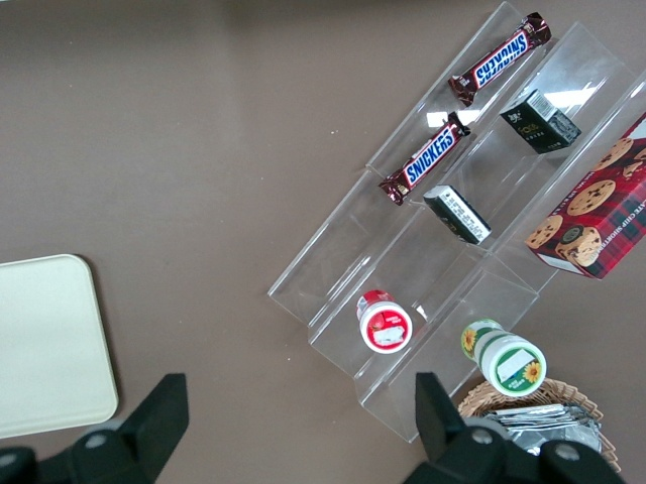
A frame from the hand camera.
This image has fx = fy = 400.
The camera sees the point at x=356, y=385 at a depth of 559mm.
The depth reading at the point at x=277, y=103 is 569mm.
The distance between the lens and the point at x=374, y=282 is 587mm.
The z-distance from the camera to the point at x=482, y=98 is 551mm.
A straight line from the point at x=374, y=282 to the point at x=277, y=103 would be 294mm long.
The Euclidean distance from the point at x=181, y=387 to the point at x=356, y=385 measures 461mm.
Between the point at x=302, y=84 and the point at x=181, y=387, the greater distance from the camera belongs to the point at x=302, y=84.
